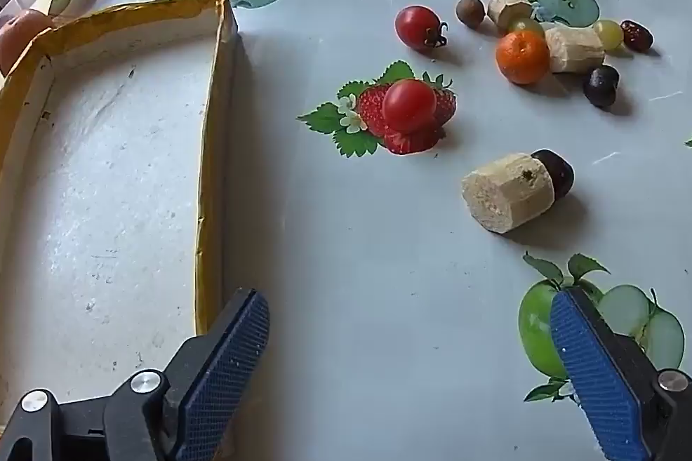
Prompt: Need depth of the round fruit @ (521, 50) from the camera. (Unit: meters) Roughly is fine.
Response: 0.26 meters.

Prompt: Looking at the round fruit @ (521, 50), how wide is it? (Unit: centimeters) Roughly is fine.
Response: 3 centimeters.

